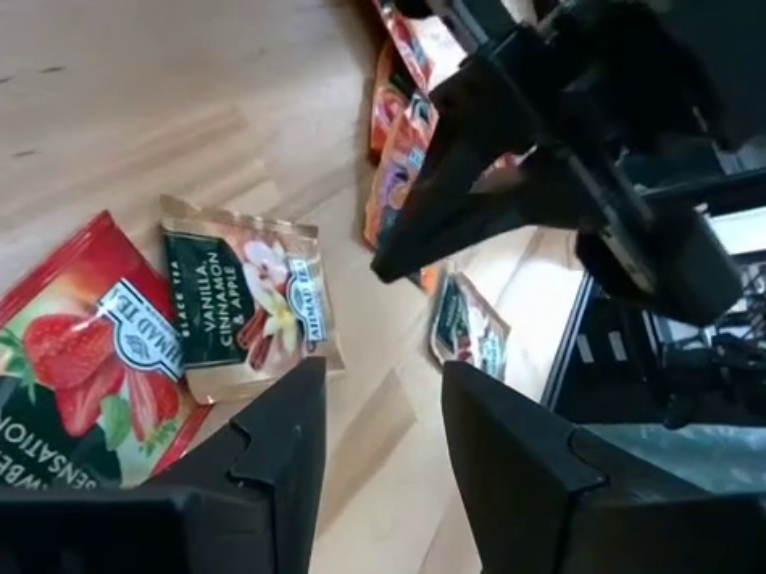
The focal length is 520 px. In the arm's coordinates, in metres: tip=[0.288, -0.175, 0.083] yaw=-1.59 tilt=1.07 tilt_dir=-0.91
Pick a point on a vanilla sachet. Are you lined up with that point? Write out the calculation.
Vanilla sachet: at (244, 303)
Going straight down, the gripper lands at: (166, 397)
Offset right in the image ≈ 0.025 m
Offset up in the image ≈ 0.032 m
Image right, in the arm's axes = (cos(yaw), sin(yaw)) = (cos(-1.59), sin(-1.59)) = (-0.019, -1.000)
Image up, in the arm's axes = (-sin(yaw), cos(yaw)) = (1.000, -0.019)
Move = offset right × image right + offset up × image up = 0.025 × (-0.019, -1.000) + 0.032 × (1.000, -0.019) = (0.032, -0.026) m
New position = tip + move = (0.288, -0.175) + (0.032, -0.026) = (0.320, -0.201) m
Length of the move = √(0.032² + (-0.026)²) = 0.041 m
Lined up (within 0.02 m)? 0.041 ≥ 0.02, so no
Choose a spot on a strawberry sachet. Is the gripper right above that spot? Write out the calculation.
Strawberry sachet: at (39, 387)
Going straight down, the gripper lands at: (166, 397)
Offset right in the image ≈ -0.035 m
Offset up in the image ≈ 0.000 m
Image right, in the arm's axes = (cos(yaw), sin(yaw)) = (cos(-1.59), sin(-1.59)) = (-0.019, -1.000)
Image up, in the arm's axes = (-sin(yaw), cos(yaw)) = (1.000, -0.019)
Move = offset right × image right + offset up × image up = -0.035 × (-0.019, -1.000) + 0.000 × (1.000, -0.019) = (0.001, 0.035) m
New position = tip + move = (0.288, -0.175) + (0.001, 0.035) = (0.289, -0.140) m
Length of the move = √(0.001² + 0.035²) = 0.035 m
Lined up (within 0.02 m)? 0.035 ≥ 0.02, so no
